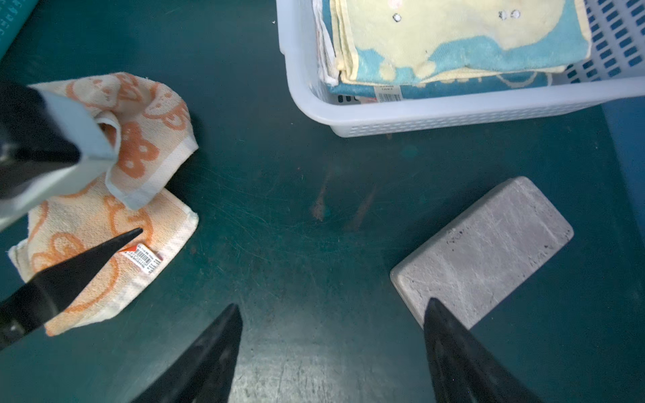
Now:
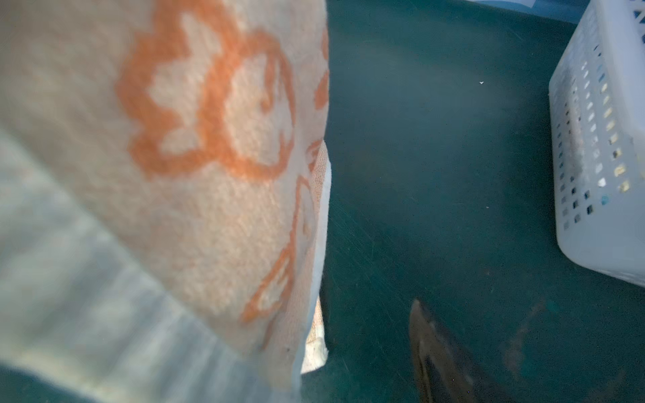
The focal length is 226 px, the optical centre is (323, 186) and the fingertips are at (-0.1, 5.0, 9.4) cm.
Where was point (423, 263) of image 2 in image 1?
[257, 182]
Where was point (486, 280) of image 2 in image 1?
[298, 172]
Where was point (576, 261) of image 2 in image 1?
[345, 135]
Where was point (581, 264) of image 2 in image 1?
[349, 136]
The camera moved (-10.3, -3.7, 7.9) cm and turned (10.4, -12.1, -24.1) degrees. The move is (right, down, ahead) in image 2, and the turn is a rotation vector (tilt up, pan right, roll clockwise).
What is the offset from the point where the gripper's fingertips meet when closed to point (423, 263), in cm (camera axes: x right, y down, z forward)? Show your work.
Match in image 1: (257, 182)
Lens distortion: small
Without the rotation = (257, 182) rotated by (-10.4, 12.1, 24.1) degrees = (304, 206)
Shift in x = 304 - 423 = -119 px
Pixels from centre = 304 - 323 = -19 px
Depth = (focal length · move right - pixels from centre · move ahead) / shift = (226 · (-10.3) - (-19) · 7.9) / (-119) = (-2327.8 - (-150.1)) / (-119) = -2177.7 / (-119) = 18.3 cm
Right of the camera ≈ 8.1 cm
Down from the camera ≈ 5.9 cm
From the fingertips = (right, down, depth) - fingertips = (8.1, 5.9, 18.3) - (-0.1, 5.0, 9.4) = (8.2, 0.9, 8.9) cm
Would closing now pinch that exact spot? no
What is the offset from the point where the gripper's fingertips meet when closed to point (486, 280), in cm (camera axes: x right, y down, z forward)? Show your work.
Match in image 1: (298, 172)
Lens distortion: small
Without the rotation = (298, 172) rotated by (-10.4, 12.1, 24.1) degrees = (344, 213)
Shift in x = 344 - 486 = -142 px
Pixels from centre = 344 - 323 = 21 px
Depth = (focal length · move right - pixels from centre · move ahead) / shift = (226 · (-10.3) - 21 · 7.9) / (-142) = (-2327.8 - 165.9) / (-142) = -2493.7 / (-142) = 17.6 cm
Right of the camera ≈ 12.7 cm
Down from the camera ≈ 6.9 cm
From the fingertips = (right, down, depth) - fingertips = (12.7, 6.9, 17.6) - (-0.1, 5.0, 9.4) = (12.8, 1.9, 8.2) cm
Would closing now pinch that exact spot? no
